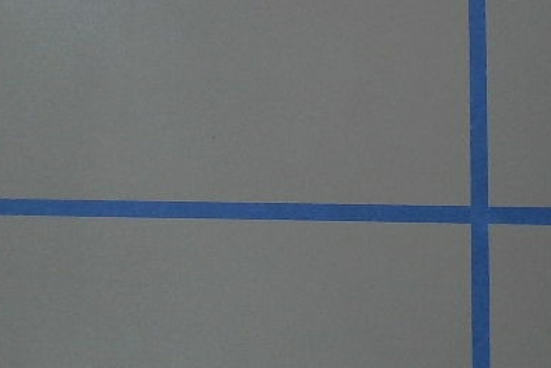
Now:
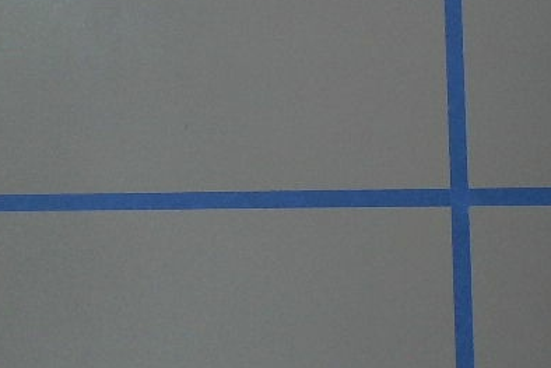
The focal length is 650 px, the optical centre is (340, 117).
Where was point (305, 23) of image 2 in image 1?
[332, 40]
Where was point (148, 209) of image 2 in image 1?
[174, 217]
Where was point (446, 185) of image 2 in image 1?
[467, 203]
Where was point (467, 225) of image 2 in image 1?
[487, 243]
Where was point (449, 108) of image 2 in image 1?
[471, 127]
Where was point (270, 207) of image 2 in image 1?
[293, 219]
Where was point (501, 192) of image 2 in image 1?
[520, 211]
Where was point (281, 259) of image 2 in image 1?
[303, 271]
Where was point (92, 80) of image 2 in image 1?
[122, 90]
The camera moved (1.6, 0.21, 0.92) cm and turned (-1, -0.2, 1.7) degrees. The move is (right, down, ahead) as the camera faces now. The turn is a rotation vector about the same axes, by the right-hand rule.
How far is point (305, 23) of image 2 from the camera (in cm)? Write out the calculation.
Same point in image 1: (332, 40)
Lens distortion: small
With the camera's turn undone = (332, 40) rotated by (1, 0.2, -1.7) degrees = (332, 29)
Disparity in x = 332 - 305 = 27 px
Pixels from centre = 332 - 340 = -8 px
Depth = (focal length · move right - pixels from centre · move ahead) / disparity = (650 · 1.6 - (-8) · 0.92) / 27 = (1040 - (-7.36)) / 27 = 1047.36 / 27 = 38.8 cm
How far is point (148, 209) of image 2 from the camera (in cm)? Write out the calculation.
Same point in image 1: (174, 217)
Lens distortion: small
With the camera's turn undone = (174, 217) rotated by (1, 0.2, -1.7) degrees = (180, 210)
Disparity in x = 180 - 148 = 32 px
Pixels from centre = 180 - 340 = -160 px
Depth = (focal length · move right - pixels from centre · move ahead) / disparity = (650 · 1.6 - (-160) · 0.92) / 32 = (1040 - (-147.2)) / 32 = 1187.2 / 32 = 37.1 cm
